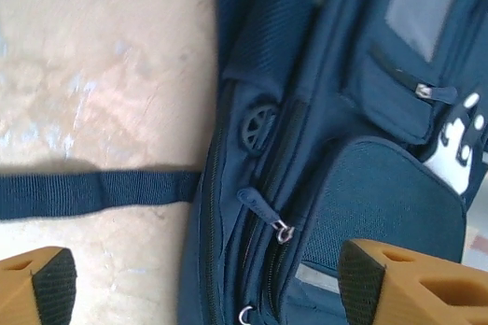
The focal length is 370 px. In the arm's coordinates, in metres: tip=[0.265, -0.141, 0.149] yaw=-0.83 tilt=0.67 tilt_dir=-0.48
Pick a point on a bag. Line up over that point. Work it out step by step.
Bag: pixel (360, 115)
Where the gripper would land: (55, 140)
Offset right in the image ≈ 0.177 m
Offset up in the image ≈ 0.005 m
Image right, in the arm's axes = (cos(yaw), sin(yaw)) = (cos(-0.83), sin(-0.83)) = (0.675, -0.738)
Image up, in the arm's axes = (-sin(yaw), cos(yaw)) = (0.738, 0.675)
Move = offset right × image right + offset up × image up = 0.177 × (0.675, -0.738) + 0.005 × (0.738, 0.675) = (0.123, -0.127) m
Target = tip + move = (0.265, -0.141) + (0.123, -0.127) = (0.388, -0.268) m
Length of the move = √(0.123² + (-0.127)²) = 0.177 m
Lined up before the move (within 0.02 m)? 0.177 ≥ 0.02, so no
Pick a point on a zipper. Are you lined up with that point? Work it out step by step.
Zipper: pixel (426, 91)
Where the gripper would land: (55, 140)
Offset right in the image ≈ 0.256 m
Offset up in the image ≈ 0.016 m
Image right, in the arm's axes = (cos(yaw), sin(yaw)) = (cos(-0.83), sin(-0.83)) = (0.675, -0.738)
Image up, in the arm's axes = (-sin(yaw), cos(yaw)) = (0.738, 0.675)
Move = offset right × image right + offset up × image up = 0.256 × (0.675, -0.738) + 0.016 × (0.738, 0.675) = (0.185, -0.178) m
Target = tip + move = (0.265, -0.141) + (0.185, -0.178) = (0.450, -0.319) m
Length of the move = √(0.185² + (-0.178)²) = 0.257 m
Lined up (within 0.02 m)? 0.257 ≥ 0.02, so no
